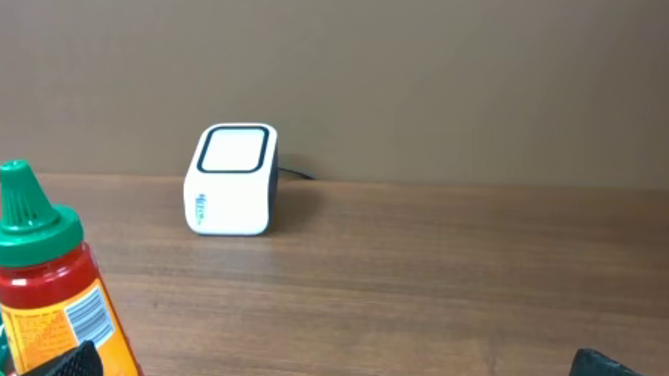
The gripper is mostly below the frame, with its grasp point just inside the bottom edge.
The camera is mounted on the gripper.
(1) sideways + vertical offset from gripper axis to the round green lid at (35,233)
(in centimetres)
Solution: left 13.7 / down 3.6
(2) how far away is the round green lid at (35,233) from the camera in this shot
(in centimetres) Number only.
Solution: 21.9
